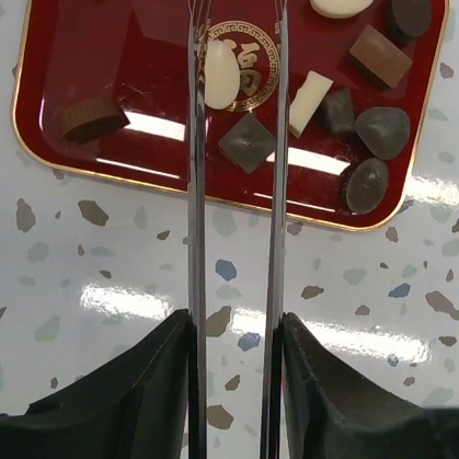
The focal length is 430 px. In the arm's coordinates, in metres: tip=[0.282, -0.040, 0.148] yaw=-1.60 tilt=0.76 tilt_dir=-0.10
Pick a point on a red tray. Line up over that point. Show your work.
Red tray: pixel (116, 46)
Spot straight below the gripper: (230, 268)
Error right in the image ≈ -0.070 m
Error up in the image ≈ 0.139 m
Image right, in the arm's axes = (cos(yaw), sin(yaw)) = (cos(-1.60), sin(-1.60)) = (-0.029, -1.000)
Image up, in the arm's axes = (-sin(yaw), cos(yaw)) = (1.000, -0.029)
Move = error right · image right + error up · image up = -0.070 · (-0.029, -1.000) + 0.139 · (1.000, -0.029) = (0.141, 0.066) m
Target = tip + move = (0.282, -0.040) + (0.141, 0.066) = (0.423, 0.026) m
Distance to move = √(0.141² + 0.066²) = 0.156 m
Lined up before the move (within 0.02 m)? 0.156 ≥ 0.02, so no
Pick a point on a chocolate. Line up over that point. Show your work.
Chocolate: pixel (381, 128)
Spot straight below the gripper: (230, 268)
Error right in the image ≈ 0.091 m
Error up in the image ≈ 0.089 m
Image right, in the arm's axes = (cos(yaw), sin(yaw)) = (cos(-1.60), sin(-1.60)) = (-0.029, -1.000)
Image up, in the arm's axes = (-sin(yaw), cos(yaw)) = (1.000, -0.029)
Move = error right · image right + error up · image up = 0.091 · (-0.029, -1.000) + 0.089 · (1.000, -0.029) = (0.086, -0.094) m
Target = tip + move = (0.282, -0.040) + (0.086, -0.094) = (0.368, -0.134) m
Distance to move = √(0.086² + (-0.094)²) = 0.127 m
Lined up before the move (within 0.02 m)? 0.127 ≥ 0.02, so no
